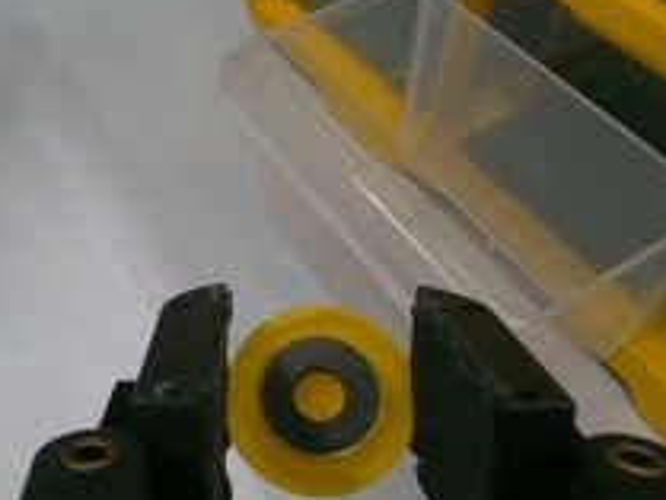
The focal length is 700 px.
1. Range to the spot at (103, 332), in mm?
That's 261 millimeters.
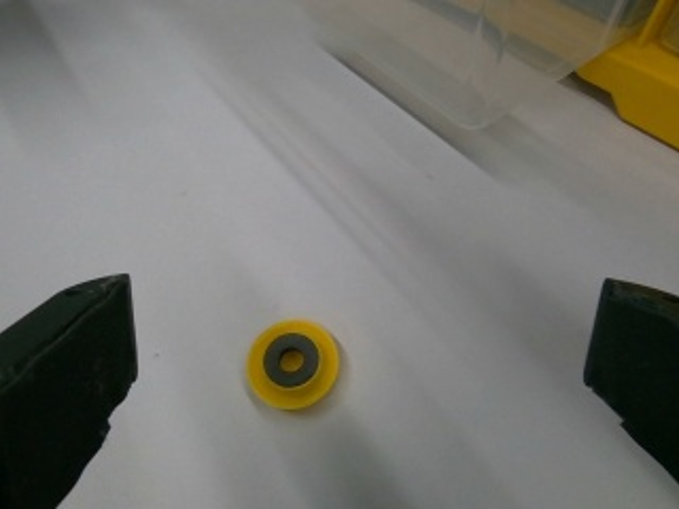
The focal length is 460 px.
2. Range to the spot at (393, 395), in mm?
That's 145 millimeters.
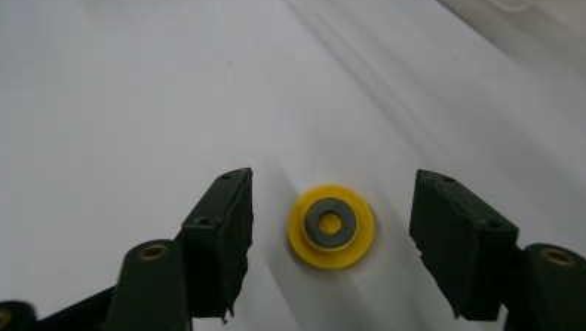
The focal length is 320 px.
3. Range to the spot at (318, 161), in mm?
That's 130 millimeters.
